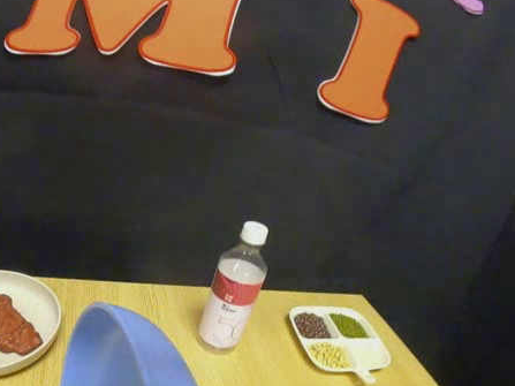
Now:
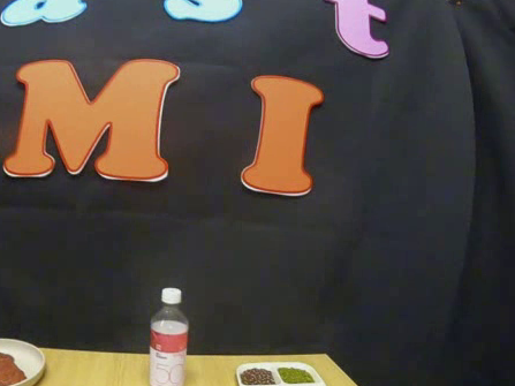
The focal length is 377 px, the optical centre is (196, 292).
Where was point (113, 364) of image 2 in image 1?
[142, 302]
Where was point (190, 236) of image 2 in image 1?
[245, 149]
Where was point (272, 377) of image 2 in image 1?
[326, 327]
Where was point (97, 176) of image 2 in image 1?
[139, 60]
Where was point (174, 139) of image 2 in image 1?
[249, 33]
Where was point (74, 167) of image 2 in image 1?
[108, 46]
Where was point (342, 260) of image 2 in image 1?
[395, 201]
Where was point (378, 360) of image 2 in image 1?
[399, 306]
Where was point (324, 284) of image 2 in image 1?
[372, 222]
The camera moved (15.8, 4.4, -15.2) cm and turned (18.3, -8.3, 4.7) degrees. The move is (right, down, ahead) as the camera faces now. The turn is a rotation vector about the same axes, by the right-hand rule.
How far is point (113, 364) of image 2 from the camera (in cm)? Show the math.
Match in image 1: (142, 302)
Lens distortion: too large to triangulate
Depth by eye ≈ 67.4 cm
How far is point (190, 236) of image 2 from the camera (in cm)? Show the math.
Match in image 1: (245, 149)
Lens distortion: too large to triangulate
Depth by eye ≈ 74.3 cm
